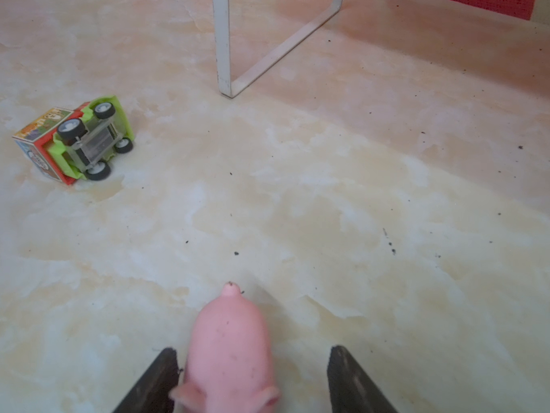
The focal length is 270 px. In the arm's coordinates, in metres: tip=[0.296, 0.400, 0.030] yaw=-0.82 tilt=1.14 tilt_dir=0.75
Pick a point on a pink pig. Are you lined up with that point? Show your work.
Pink pig: pixel (228, 393)
Where the gripper would land if lowered vertically: (251, 363)
Gap right in the image: about -0.007 m
Gap up in the image: about -0.010 m
Image right, in the arm's axes = (cos(yaw), sin(yaw)) = (cos(-0.82), sin(-0.82)) = (0.682, -0.731)
Image up, in the arm's axes = (-sin(yaw), cos(yaw)) = (0.731, 0.682)
Move = gap right * image right + gap up * image up = -0.007 * (0.682, -0.731) + (-0.010) * (0.731, 0.682) = (-0.012, -0.002) m
Target = tip + move = (0.296, 0.400) + (-0.012, -0.002) = (0.284, 0.398) m
Distance to move = sqrt((-0.012)^2 + (-0.002)^2) = 0.012 m
Lined up (within 0.02 m)? 0.012 < 0.02, so yes
